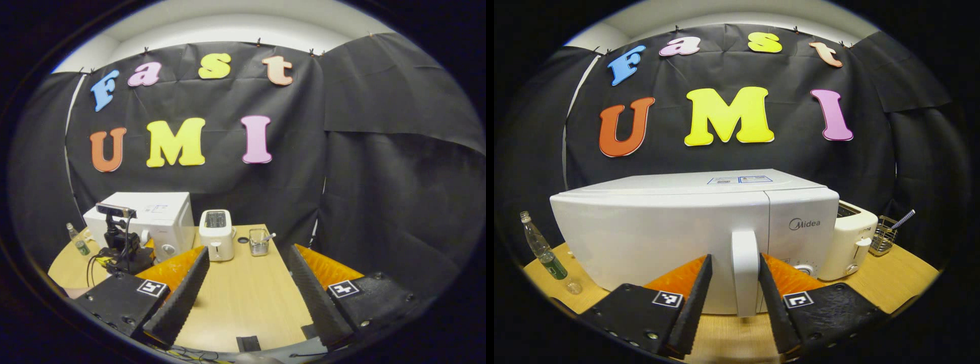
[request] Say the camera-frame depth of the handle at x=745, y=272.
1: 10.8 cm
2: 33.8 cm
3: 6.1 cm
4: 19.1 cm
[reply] 1
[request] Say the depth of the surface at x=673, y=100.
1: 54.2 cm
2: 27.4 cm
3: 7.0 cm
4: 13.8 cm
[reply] 1
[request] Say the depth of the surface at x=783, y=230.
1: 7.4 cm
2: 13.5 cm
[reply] 2
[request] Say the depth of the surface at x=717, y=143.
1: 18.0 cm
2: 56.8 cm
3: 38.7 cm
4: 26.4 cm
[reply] 2
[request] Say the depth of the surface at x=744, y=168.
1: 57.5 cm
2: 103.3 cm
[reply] 1
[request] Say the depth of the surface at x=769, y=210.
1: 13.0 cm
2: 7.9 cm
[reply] 1
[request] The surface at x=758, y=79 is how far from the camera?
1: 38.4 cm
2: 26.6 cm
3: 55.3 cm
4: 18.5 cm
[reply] 3
